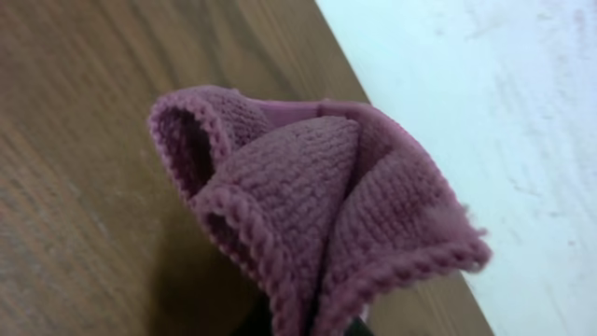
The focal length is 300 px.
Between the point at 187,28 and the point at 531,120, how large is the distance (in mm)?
239

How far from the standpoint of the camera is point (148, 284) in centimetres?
13.4

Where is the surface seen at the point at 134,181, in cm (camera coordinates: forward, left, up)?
(13.8, 7.6, -0.6)

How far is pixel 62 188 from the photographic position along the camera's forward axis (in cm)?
12.2

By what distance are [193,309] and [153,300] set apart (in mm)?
19

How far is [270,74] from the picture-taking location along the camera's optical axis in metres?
0.20

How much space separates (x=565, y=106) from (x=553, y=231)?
0.338 ft

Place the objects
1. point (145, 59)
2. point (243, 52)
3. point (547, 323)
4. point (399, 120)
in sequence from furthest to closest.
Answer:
point (547, 323), point (399, 120), point (243, 52), point (145, 59)

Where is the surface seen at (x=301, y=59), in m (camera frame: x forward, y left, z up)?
(0.216, 0.000, 0.078)

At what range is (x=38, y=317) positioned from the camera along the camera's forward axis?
0.11m

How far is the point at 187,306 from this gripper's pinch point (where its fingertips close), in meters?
0.08

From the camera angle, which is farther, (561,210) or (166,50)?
(561,210)

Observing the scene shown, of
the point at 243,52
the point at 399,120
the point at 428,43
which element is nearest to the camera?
the point at 243,52

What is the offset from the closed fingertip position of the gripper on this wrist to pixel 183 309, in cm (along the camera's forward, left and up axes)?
(4.5, 5.4, -3.2)

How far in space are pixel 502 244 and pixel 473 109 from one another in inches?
5.05

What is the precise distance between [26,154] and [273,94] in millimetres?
126

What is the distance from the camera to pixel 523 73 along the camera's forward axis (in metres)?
0.21

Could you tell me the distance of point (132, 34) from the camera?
0.15 m

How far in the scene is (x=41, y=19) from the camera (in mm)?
128

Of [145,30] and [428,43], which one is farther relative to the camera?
[428,43]

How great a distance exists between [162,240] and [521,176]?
0.26 meters

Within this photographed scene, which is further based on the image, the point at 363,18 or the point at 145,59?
the point at 363,18

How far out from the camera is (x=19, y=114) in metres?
0.12

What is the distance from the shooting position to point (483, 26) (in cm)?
20.6

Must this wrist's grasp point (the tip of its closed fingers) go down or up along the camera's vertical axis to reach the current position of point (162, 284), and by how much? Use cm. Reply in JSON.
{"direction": "down", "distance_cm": 1.9}

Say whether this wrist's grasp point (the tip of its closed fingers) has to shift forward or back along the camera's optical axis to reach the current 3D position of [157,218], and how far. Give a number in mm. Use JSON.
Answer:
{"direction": "forward", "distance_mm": 46}

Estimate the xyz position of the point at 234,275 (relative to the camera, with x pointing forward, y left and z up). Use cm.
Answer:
(15.9, 3.5, -5.6)
